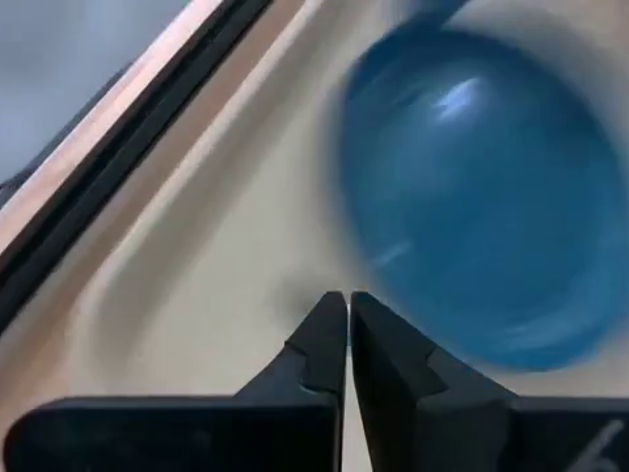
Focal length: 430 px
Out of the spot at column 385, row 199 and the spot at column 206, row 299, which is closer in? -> spot at column 206, row 299
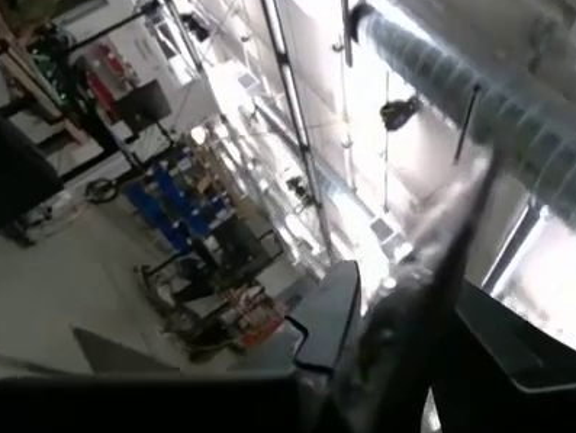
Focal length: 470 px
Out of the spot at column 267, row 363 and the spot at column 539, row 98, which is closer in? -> spot at column 267, row 363
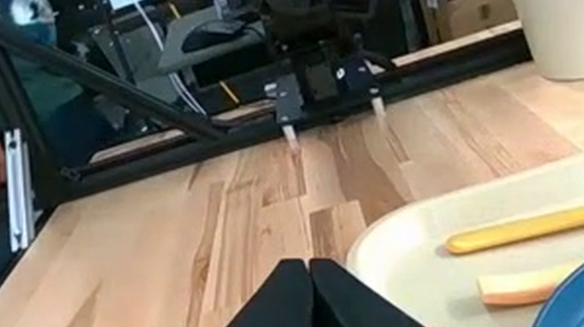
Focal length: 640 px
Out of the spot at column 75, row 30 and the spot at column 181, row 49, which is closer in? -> spot at column 181, row 49
